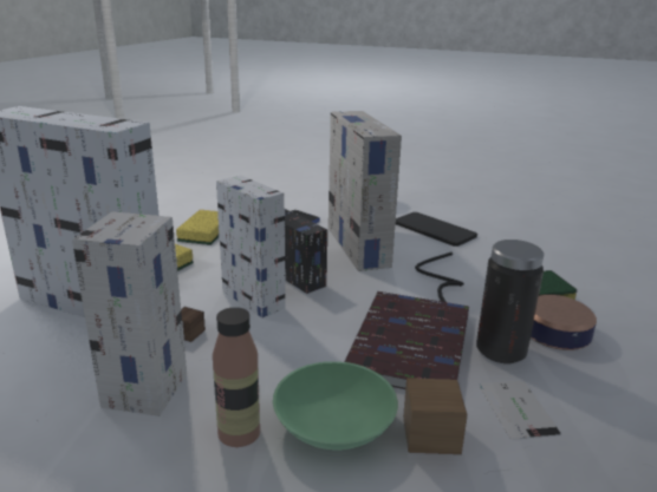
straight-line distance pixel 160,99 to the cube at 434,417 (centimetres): 190
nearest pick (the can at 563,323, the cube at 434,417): cube
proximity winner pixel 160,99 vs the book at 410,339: book at 410,339
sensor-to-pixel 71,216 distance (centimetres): 70
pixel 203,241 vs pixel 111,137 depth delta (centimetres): 35
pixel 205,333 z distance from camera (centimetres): 74
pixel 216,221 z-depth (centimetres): 102
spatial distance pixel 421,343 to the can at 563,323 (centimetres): 18
